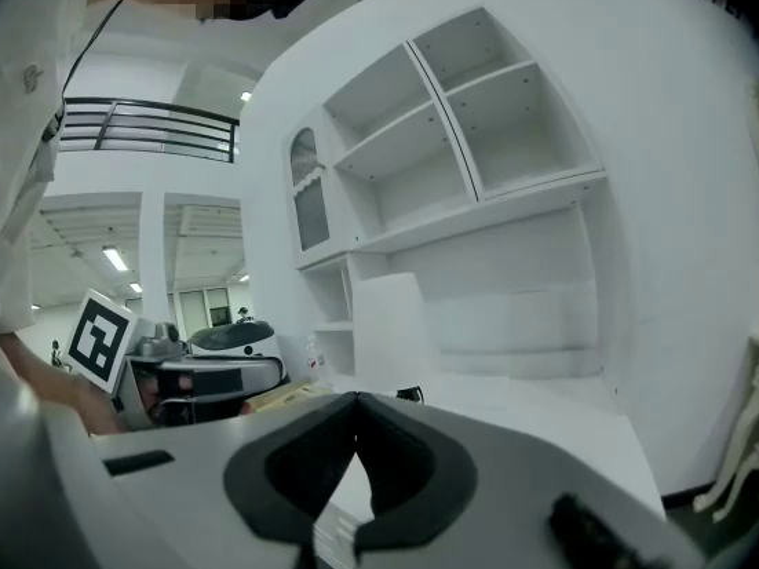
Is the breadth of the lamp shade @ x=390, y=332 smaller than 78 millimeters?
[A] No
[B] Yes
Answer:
A
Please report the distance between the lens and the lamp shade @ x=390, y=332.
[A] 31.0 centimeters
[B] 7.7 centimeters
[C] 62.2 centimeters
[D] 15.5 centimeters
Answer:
A
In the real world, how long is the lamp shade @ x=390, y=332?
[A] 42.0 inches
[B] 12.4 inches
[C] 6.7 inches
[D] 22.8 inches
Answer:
C
